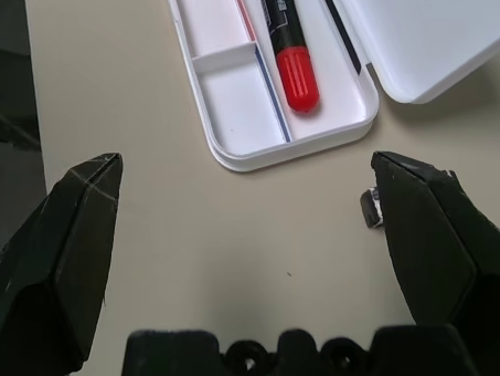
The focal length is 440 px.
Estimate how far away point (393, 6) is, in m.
0.207
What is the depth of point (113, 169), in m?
0.113
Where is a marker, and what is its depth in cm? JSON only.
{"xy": [293, 58], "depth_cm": 22.1}
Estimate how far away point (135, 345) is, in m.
0.060
